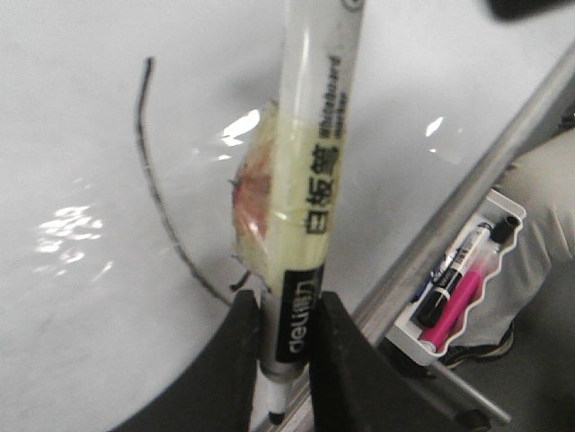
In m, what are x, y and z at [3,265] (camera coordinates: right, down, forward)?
(-0.079, 0.019, 0.124)

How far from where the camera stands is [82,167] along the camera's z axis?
0.140 metres

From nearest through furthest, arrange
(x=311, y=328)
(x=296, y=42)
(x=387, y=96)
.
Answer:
(x=296, y=42)
(x=311, y=328)
(x=387, y=96)

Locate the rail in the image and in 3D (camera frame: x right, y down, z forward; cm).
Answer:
(467,208), at (11.1, 0.6, 27.5)

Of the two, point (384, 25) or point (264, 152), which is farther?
point (384, 25)

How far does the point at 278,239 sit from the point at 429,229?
0.612ft

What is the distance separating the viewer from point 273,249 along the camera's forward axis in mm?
89

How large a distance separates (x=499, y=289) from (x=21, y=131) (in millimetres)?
911

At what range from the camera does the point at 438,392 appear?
108.1 centimetres

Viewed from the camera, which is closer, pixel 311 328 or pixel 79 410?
pixel 311 328

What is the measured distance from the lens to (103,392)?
0.452 ft

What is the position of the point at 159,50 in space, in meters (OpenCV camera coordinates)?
(-0.046, -0.053, 0.160)

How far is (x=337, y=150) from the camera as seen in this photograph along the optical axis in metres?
0.083

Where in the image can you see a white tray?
(492, 206)

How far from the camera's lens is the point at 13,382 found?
0.123m

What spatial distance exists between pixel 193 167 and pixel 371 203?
0.334ft

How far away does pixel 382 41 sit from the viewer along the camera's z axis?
242 mm

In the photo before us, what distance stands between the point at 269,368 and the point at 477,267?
0.395m

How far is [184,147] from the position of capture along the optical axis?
0.535 ft

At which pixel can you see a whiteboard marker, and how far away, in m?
(314, 162), 0.081 m
